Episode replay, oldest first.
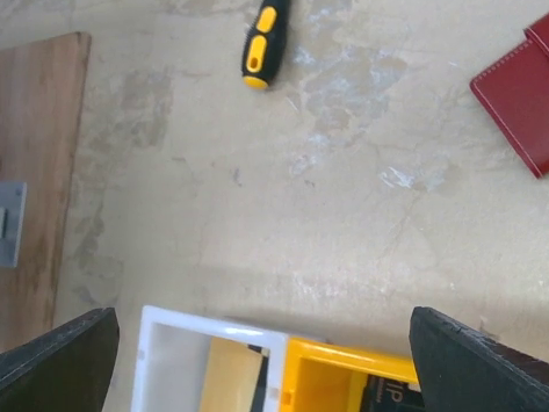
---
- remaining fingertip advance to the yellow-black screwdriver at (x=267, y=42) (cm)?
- roughly 30 centimeters
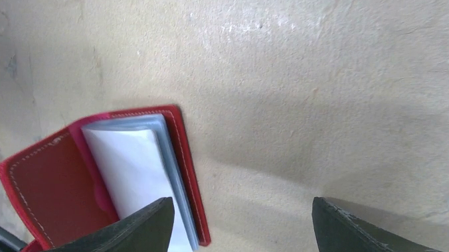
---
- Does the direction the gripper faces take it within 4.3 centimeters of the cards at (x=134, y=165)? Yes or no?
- no
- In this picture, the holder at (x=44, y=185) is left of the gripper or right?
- left
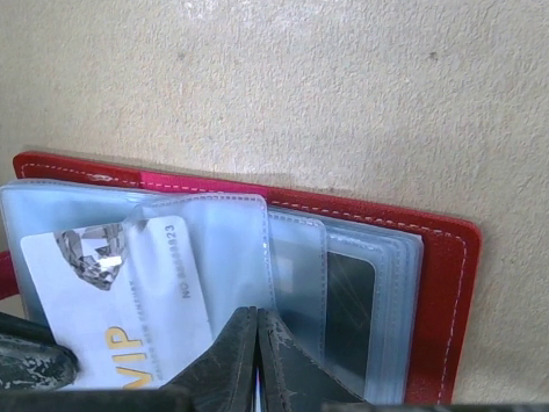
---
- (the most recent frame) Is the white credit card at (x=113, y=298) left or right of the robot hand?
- left
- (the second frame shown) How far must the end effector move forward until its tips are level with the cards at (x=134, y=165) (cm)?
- roughly 4 centimeters
